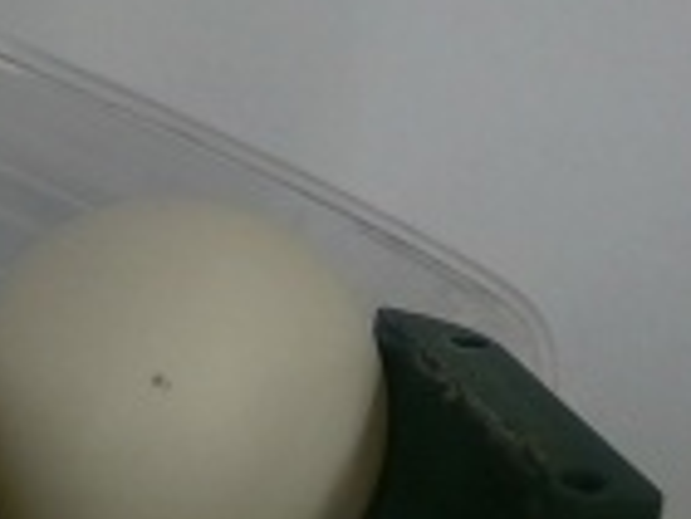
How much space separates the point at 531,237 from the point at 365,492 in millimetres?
115

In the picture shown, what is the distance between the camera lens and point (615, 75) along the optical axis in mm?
208

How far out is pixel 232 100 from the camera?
19.9 centimetres

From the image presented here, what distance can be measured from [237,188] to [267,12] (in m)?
0.033

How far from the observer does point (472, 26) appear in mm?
206

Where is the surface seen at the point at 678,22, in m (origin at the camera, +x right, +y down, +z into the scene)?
(0.056, -0.041, 0.210)

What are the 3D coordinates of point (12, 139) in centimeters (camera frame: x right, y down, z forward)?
(-6.2, -2.3, 19.2)

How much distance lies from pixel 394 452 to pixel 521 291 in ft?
0.365

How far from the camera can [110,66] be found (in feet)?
0.645

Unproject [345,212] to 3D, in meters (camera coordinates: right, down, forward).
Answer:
(-0.001, -0.008, 0.200)

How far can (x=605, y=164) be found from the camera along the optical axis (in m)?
0.206

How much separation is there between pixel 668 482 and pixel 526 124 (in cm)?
6.7

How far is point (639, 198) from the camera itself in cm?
20.6

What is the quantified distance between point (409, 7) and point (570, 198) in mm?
45

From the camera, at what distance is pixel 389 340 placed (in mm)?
100

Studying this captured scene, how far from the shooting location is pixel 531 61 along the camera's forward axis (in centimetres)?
20.6

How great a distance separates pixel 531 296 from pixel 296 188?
0.046m

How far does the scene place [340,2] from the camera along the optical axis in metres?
0.203
